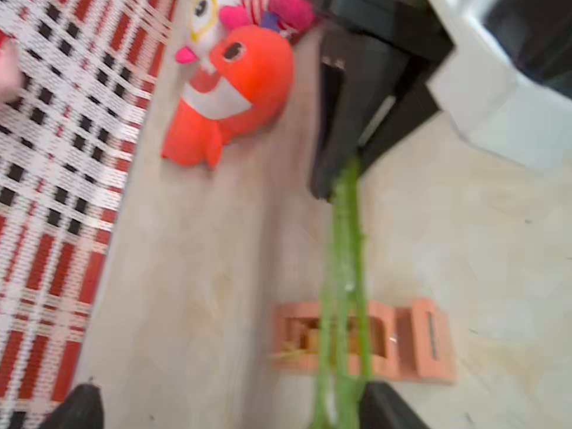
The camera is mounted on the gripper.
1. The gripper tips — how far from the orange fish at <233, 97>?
12.8 in
